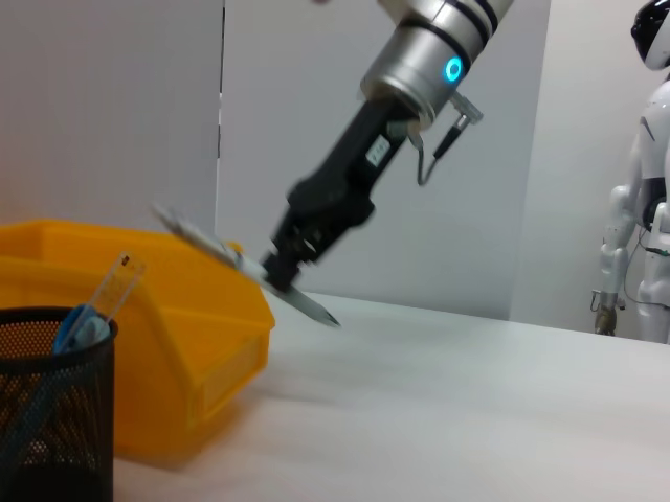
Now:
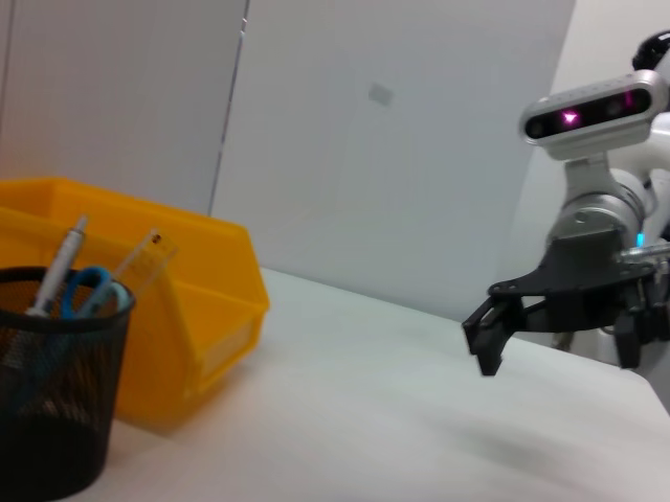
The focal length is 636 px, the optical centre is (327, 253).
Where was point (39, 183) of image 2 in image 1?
[26, 227]
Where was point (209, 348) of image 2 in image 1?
[211, 373]
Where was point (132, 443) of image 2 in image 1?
[140, 483]
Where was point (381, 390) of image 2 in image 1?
[404, 397]
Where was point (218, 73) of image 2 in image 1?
[203, 98]
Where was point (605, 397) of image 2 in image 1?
[644, 377]
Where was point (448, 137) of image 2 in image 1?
[444, 130]
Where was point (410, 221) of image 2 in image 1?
[417, 221]
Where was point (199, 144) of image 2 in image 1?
[192, 172]
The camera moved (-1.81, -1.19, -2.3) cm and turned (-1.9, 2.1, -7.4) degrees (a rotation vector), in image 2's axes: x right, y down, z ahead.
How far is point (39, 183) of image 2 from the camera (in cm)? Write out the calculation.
Same point in image 1: (26, 227)
Lens distortion: small
Corrected for the turn = (26, 227) rotated by (1.9, -2.1, 7.4) degrees = (3, 164)
Disparity in x = 3 - 39 = -36 px
Pixels from centre = 3 - 327 = -324 px
Depth = (focal length × move right - pixels from centre × move ahead) / disparity = (636 × (-1.81) - (-324) × (-2.3)) / (-36) = (-1151.16 - 745.2) / (-36) = -1896.36 / (-36) = 52.7 cm
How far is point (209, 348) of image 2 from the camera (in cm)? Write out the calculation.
Same point in image 1: (211, 373)
Lens distortion: small
Corrected for the turn = (211, 373) rotated by (1.9, -2.1, 7.4) degrees = (174, 335)
Disparity in x = 174 - 209 = -35 px
Pixels from centre = 174 - 327 = -153 px
Depth = (focal length × move right - pixels from centre × move ahead) / disparity = (636 × (-1.81) - (-153) × (-2.3)) / (-35) = (-1151.16 - 351.9) / (-35) = -1503.06 / (-35) = 42.9 cm
